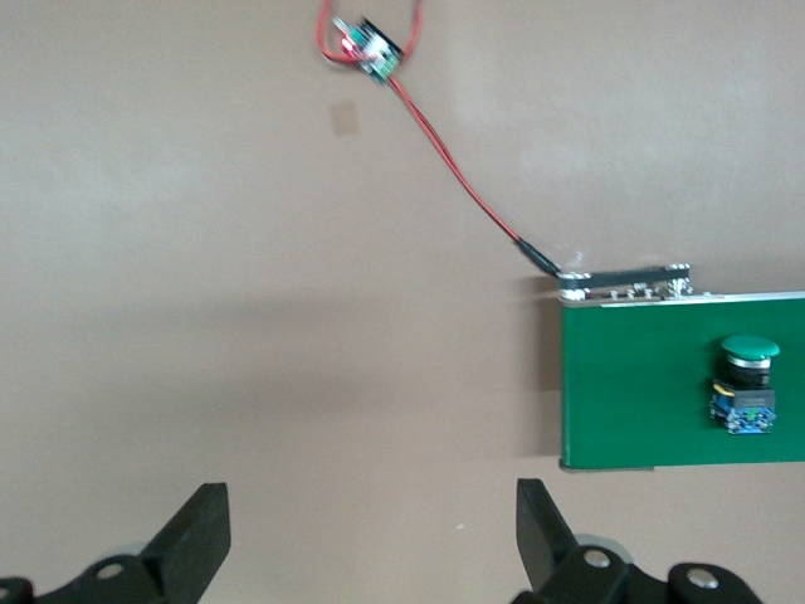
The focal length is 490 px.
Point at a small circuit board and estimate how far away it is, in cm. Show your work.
Position in the image: (365, 40)
Edge pixels: (355, 56), (379, 30)
Size in pixels = √((379 - 355)² + (56 - 30)²) = 35 px
Physical size ≈ 3.1 cm
Distance from the camera = focal length × physical size / size in pixels = 490 × 3.1 / 35 = 43.4 cm
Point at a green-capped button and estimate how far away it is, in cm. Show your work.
Position in the image: (745, 346)
Edge pixels: (723, 347), (779, 347)
Size in pixels = 779 - 723 = 56 px
Physical size ≈ 4.5 cm
Distance from the camera = focal length × physical size / size in pixels = 490 × 4.5 / 56 = 39.4 cm
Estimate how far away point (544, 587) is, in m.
0.092
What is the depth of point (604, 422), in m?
0.428
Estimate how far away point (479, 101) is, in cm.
44.9
